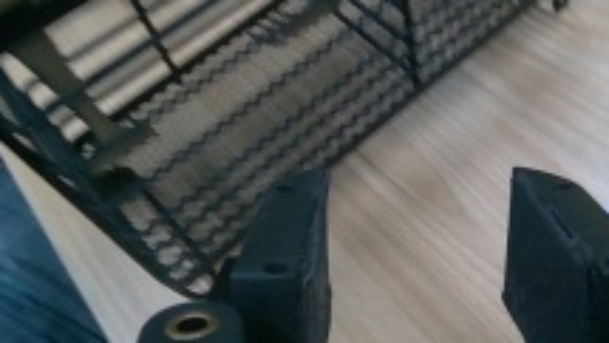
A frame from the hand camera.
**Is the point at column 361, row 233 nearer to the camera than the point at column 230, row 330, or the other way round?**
the point at column 230, row 330

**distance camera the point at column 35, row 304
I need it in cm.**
32.9 cm

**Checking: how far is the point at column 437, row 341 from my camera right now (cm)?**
18.9 cm

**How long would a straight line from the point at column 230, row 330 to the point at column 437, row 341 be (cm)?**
13.6 cm

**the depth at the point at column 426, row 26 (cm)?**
26.1 cm

